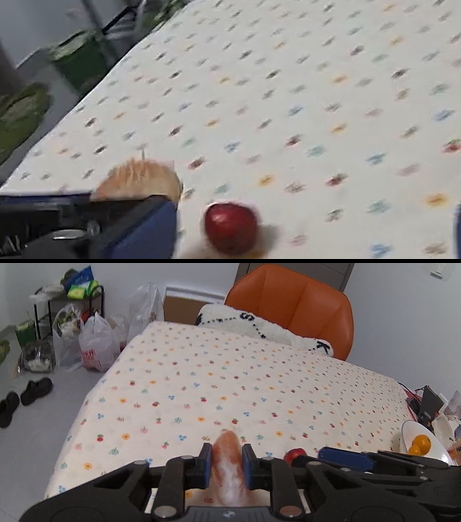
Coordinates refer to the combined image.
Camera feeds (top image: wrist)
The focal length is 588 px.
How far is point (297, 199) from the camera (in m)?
0.269
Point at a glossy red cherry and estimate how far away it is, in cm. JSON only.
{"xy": [232, 228], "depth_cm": 23.9}
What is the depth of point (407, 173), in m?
0.261
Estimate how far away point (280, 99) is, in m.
0.351
